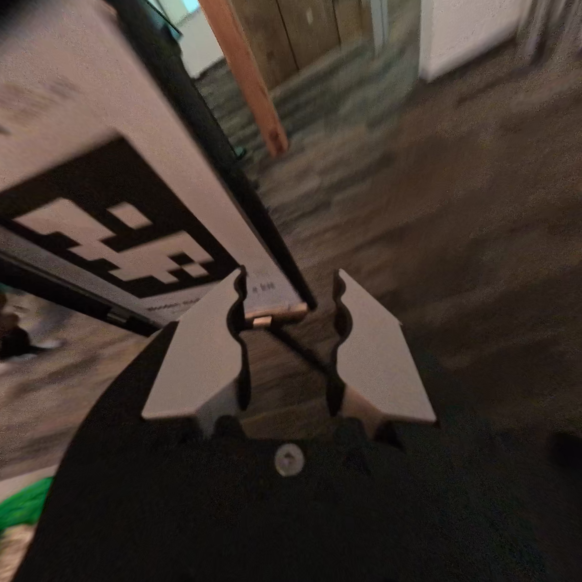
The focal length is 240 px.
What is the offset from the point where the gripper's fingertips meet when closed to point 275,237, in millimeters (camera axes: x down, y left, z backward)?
(-34, 13, -66)

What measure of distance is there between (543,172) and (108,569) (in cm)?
185.8

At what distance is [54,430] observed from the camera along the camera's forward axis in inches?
64.42

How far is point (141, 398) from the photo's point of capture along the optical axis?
0.065 meters

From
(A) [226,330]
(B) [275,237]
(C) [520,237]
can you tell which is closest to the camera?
(A) [226,330]

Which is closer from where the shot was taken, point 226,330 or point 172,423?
point 172,423

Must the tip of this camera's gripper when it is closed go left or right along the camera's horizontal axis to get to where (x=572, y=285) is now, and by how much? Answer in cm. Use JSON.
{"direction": "right", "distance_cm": 109.8}

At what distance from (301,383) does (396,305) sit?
59.7 cm

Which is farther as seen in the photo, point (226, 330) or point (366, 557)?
point (226, 330)

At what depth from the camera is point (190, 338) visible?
84 mm

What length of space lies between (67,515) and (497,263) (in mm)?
1442

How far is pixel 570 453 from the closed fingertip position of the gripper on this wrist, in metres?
0.542

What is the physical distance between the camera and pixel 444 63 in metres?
1.805

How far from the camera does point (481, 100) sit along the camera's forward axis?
1615 millimetres

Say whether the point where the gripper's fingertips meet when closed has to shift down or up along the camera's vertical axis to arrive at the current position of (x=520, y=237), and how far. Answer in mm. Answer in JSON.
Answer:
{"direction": "up", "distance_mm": 228}

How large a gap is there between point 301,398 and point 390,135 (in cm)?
191.6

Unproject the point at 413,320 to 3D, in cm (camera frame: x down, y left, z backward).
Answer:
(13.6, -56.0, -112.1)

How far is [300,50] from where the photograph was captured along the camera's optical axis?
290.0 centimetres

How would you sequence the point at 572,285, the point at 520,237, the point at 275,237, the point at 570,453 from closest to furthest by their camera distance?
the point at 275,237
the point at 570,453
the point at 572,285
the point at 520,237

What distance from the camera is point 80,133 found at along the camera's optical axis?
0.138 metres

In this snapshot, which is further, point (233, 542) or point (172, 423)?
point (172, 423)

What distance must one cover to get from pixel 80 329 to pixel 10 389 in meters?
0.750

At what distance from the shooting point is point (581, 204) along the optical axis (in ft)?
3.534

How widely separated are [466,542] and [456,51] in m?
2.730

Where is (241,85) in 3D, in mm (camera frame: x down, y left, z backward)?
(-1560, 375, -1857)

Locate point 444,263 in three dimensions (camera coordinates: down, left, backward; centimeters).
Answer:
(-13.4, -75.1, -119.4)

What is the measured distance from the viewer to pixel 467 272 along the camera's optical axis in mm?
1129
